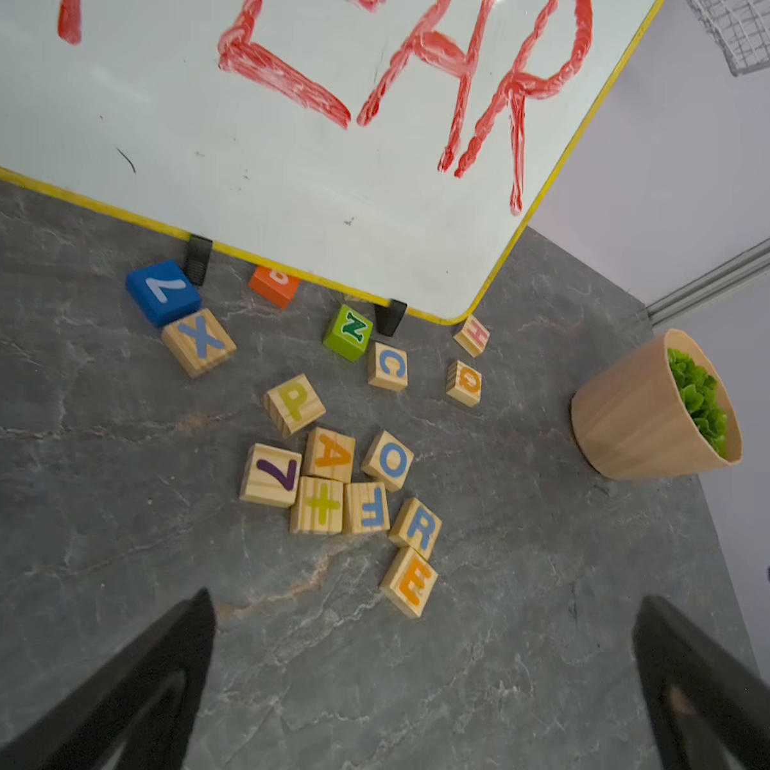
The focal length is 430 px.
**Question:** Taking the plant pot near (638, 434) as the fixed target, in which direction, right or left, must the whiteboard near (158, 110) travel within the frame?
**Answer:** right

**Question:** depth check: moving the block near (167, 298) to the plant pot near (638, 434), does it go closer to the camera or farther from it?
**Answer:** farther

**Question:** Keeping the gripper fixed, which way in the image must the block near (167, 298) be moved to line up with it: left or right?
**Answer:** right

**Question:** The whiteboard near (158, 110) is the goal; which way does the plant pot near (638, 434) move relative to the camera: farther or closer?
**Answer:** closer

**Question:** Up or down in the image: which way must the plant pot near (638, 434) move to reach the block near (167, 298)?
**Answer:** up

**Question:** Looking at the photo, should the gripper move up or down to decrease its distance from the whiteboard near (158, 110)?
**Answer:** up

